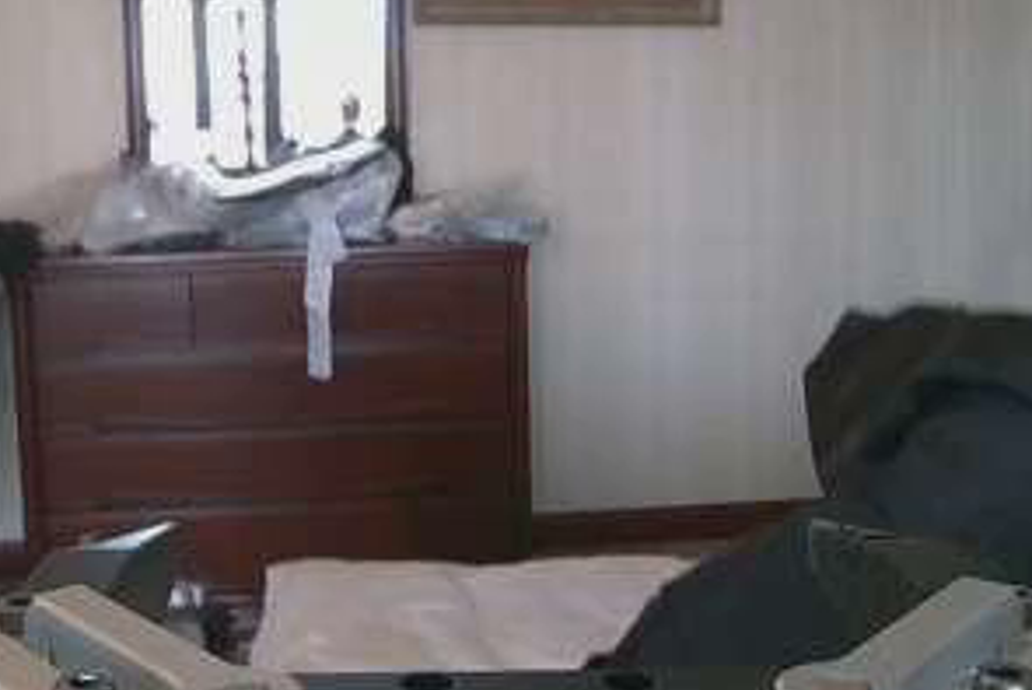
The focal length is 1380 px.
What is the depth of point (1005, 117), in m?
3.781
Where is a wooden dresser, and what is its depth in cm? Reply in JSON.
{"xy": [166, 401], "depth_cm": 313.5}
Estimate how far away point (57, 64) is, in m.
3.512
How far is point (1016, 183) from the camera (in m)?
3.801
